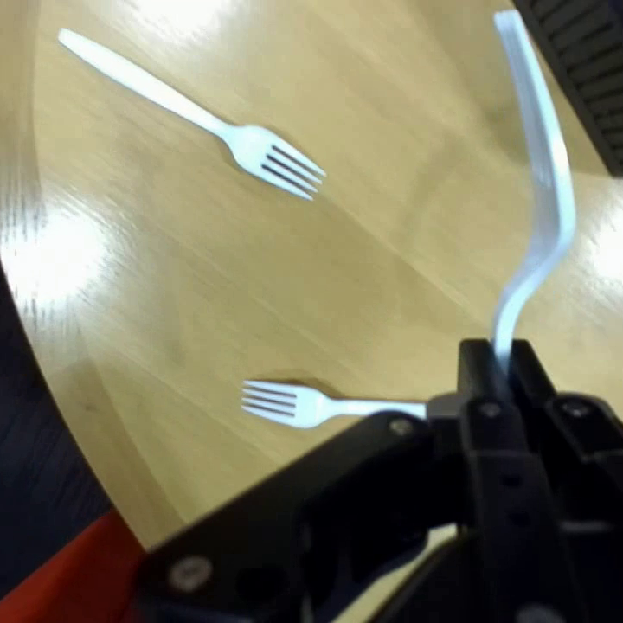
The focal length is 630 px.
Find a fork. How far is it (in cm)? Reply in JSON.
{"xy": [266, 157], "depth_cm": 36.7}
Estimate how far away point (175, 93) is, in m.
0.36
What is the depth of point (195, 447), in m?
0.39
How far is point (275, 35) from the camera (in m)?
0.36
